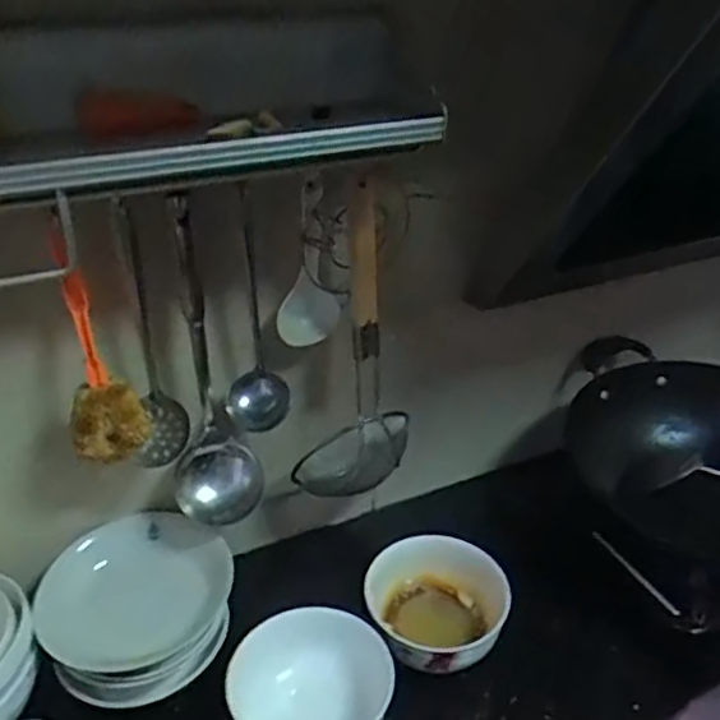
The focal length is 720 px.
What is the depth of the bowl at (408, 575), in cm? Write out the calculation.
Opposite edges: (365, 603), (511, 603)
Actual size across the view ≈ 16.0 cm
Size in pixels = 511 - 365 = 146 px
Distance = focal length · actual size / size in pixels = 720 · 16.0 / 146 = 78.9 cm
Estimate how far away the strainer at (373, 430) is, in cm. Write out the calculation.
Opposite edges: (371, 178), (302, 490)
Actual size across the view ≈ 34.5 cm
Size in pixels = √((371 - 302)² + (490 - 178)²) = 320 px
Distance = focal length · actual size / size in pixels = 720 · 34.5 / 320 = 77.6 cm
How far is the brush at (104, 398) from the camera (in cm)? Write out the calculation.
Opposite edges: (60, 233), (81, 456)
Actual size across the view ≈ 19.8 cm
Size in pixels = √((81 - 60)² + (456 - 233)²) = 224 px
Distance = focal length · actual size / size in pixels = 720 · 19.8 / 224 = 63.6 cm
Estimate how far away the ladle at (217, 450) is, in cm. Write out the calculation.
Opposite edges: (183, 191), (190, 518)
Actual size across the view ≈ 32.0 cm
Size in pixels = √((190 - 183)² + (518 - 191)²) = 327 px
Distance = focal length · actual size / size in pixels = 720 · 32.0 / 327 = 70.5 cm
